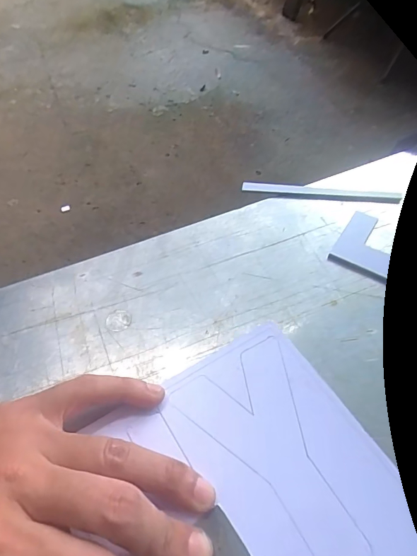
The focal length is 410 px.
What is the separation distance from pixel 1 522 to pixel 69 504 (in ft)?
0.078

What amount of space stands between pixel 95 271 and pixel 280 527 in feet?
0.608

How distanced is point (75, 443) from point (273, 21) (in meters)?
2.394

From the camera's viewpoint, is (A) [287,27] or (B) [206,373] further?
(A) [287,27]

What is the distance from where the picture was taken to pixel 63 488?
0.158 m

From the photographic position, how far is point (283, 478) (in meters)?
0.195

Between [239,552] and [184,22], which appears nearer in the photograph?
[239,552]

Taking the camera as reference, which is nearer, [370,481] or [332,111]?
[370,481]

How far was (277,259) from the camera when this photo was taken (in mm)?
276

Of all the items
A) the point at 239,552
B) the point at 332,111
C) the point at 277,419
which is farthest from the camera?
the point at 332,111

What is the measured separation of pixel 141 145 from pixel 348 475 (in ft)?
5.117

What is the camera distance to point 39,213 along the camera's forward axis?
1.449 meters

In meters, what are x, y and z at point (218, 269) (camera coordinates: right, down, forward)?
(0.006, -0.006, 0.276)

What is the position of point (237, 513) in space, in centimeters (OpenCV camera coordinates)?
(1.3, 10.9, 18.7)

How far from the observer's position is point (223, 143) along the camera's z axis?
1615 mm

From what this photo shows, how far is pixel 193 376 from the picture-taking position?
8.99 inches

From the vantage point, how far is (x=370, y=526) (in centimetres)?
18.3

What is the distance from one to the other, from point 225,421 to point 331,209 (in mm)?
176

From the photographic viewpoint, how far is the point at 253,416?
0.699 ft

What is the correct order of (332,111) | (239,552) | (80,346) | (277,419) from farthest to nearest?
(332,111) → (80,346) → (277,419) → (239,552)

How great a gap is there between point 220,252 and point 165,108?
162.8 cm

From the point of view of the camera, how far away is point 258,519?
0.186 metres

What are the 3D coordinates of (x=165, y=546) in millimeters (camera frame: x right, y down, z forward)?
(-18, 109, 165)
